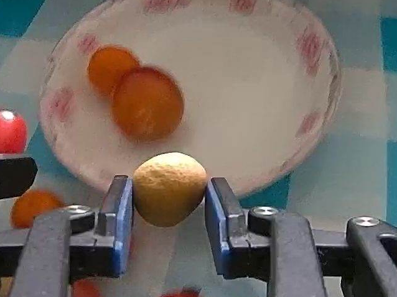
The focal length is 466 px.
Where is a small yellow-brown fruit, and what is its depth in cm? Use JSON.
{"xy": [169, 188], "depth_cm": 13.6}
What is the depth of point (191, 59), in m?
0.314
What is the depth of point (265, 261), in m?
0.096
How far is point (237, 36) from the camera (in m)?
0.319
